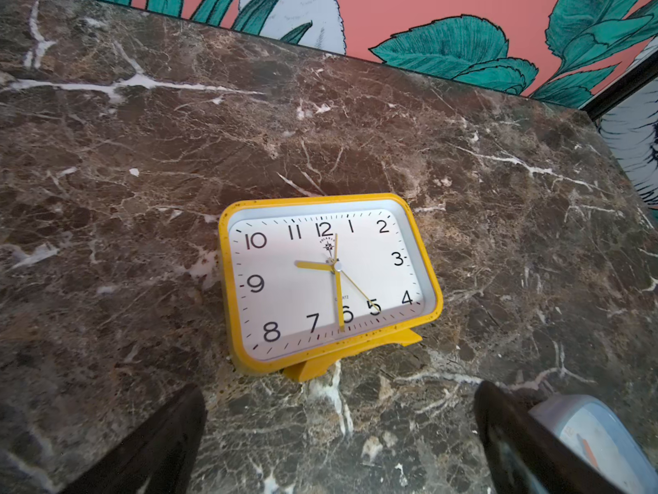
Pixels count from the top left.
How far would the fingers have to move in a straight line to touch the yellow clock? Give it in inches. No need to be exact. Return JSON. Answer: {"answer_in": 4}
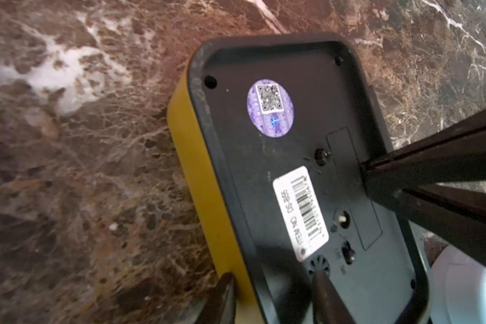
How far would the fingers have to move in a straight line to touch the closed battery cover located at (353,191)? Give it in inches. No need to be exact. Return JSON. Answer: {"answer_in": 2}
